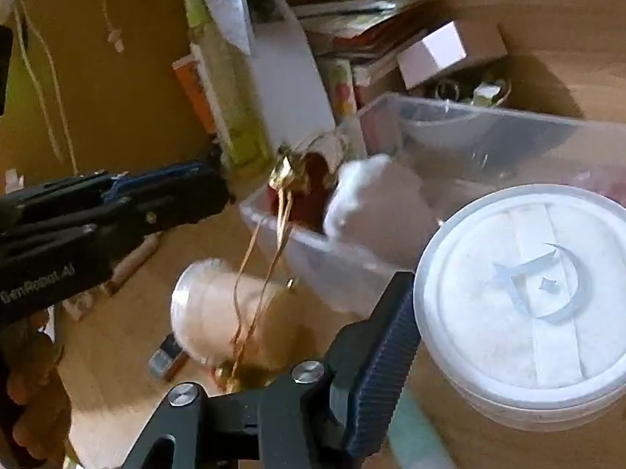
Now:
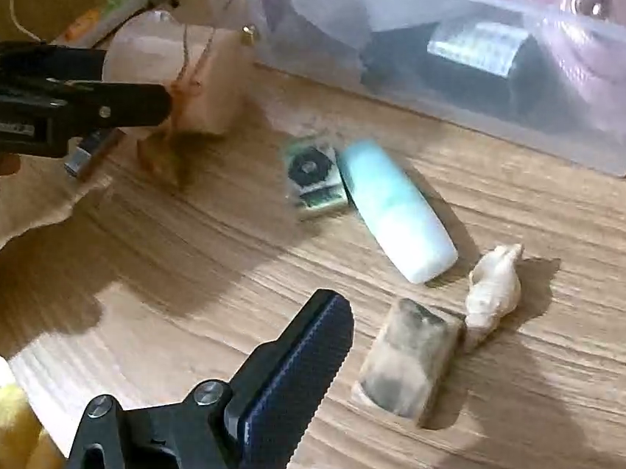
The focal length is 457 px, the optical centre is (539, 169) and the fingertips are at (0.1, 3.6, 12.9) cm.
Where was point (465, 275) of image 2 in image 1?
out of view
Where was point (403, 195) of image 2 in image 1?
[428, 448]
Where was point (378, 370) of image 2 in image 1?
out of view
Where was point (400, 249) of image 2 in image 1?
out of view
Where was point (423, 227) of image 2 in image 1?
out of view
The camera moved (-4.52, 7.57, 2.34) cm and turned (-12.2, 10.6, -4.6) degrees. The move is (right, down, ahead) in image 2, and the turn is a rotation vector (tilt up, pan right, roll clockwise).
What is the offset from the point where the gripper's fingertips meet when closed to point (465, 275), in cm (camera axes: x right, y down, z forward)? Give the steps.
Match in image 1: out of view, so can't triangulate
Depth ≈ 16.3 cm
Right of the camera = (x - centre x) · depth / focal length = (465 - 539) · 16.3 / 457 = -2.6 cm
Down from the camera = (y - centre y) · depth / focal length = (275 - 169) · 16.3 / 457 = 3.8 cm
Offset = (right, down, depth) - fingertips = (-2.6, 3.8, 16.3) - (0.1, 3.6, 12.9) = (-2.7, 0.2, 3.4) cm
Would the fingertips close on that exact spot? no
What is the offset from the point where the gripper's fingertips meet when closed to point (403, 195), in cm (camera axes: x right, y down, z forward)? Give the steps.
Match in image 1: (428, 448)
Lens distortion: too large to triangulate
Depth ≈ 16.9 cm
Right of the camera ≈ -5.2 cm
Down from the camera ≈ 1.0 cm
Offset = (right, down, depth) - fingertips = (-5.2, 1.0, 16.9) - (0.1, 3.6, 12.9) = (-5.3, -2.6, 4.0) cm
Would the fingertips close on that exact spot? no
